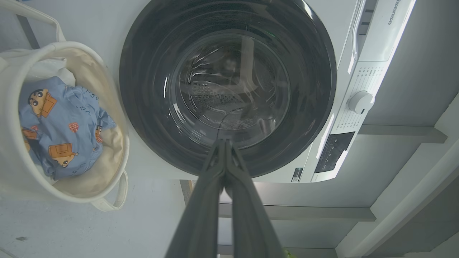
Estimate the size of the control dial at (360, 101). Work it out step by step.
Real size ≈ 5.4 cm
Endpoints: (355, 112), (366, 91)
Size in the image = √((366 - 355)² + (112 - 91)²) = 24 px
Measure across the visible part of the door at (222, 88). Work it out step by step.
Real size ≈ 47.4 cm
Endpoints: (121, 88), (335, 88)
Size in the image = 335 - 121 = 214 px
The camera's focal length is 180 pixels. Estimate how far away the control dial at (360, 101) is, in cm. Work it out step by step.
Distance from the camera = focal length · real size / size in the image = 180 · 5.4 / 24 = 40.5 cm
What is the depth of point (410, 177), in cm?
162.4
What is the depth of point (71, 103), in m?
0.35
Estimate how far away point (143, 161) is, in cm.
57.0
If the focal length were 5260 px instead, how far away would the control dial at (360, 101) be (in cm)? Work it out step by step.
Distance from the camera = focal length · real size / size in the image = 5260 · 5.4 / 24 = 1183.5 cm
